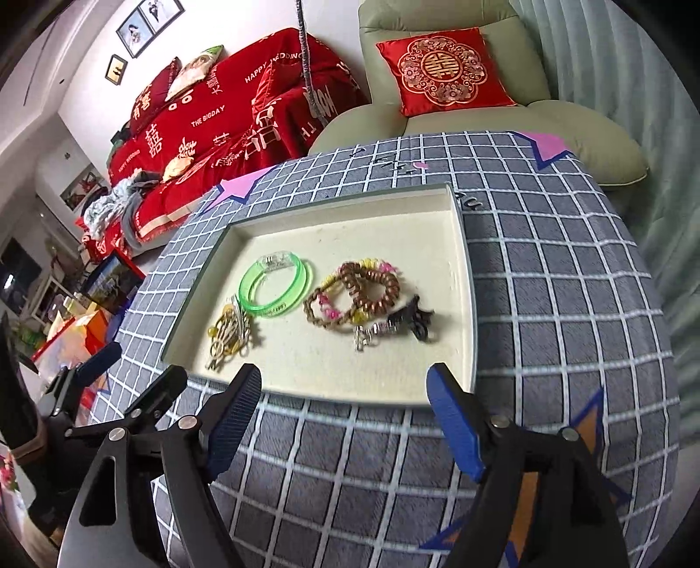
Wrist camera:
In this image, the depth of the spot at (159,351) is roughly 29.9 centimeters.
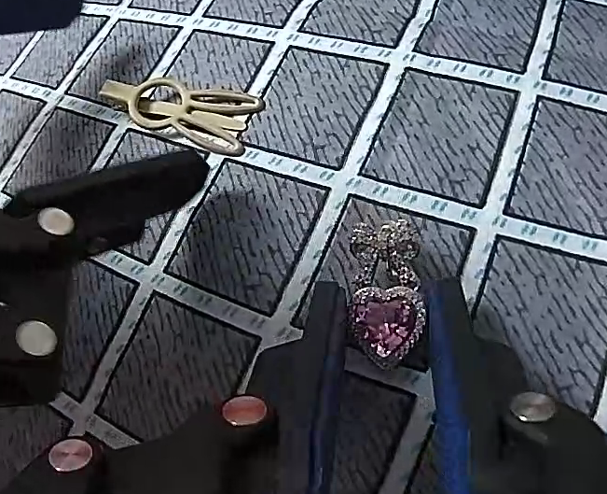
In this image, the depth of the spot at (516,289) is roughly 12.8 centimeters.
